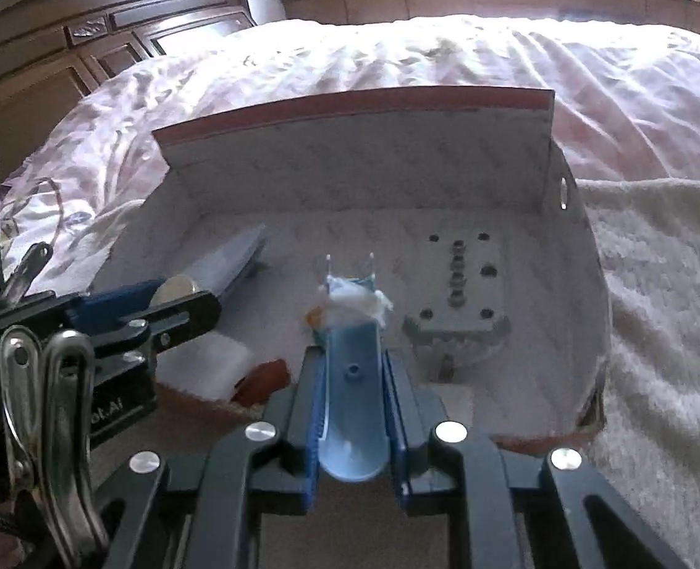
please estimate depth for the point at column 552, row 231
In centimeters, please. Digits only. 20.0
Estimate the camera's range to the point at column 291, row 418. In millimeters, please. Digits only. 85
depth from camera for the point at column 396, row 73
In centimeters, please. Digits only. 39.8
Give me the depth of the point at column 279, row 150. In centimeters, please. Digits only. 24.1
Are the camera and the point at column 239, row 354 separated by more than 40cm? No.
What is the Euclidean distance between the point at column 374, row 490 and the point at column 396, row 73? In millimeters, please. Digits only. 424
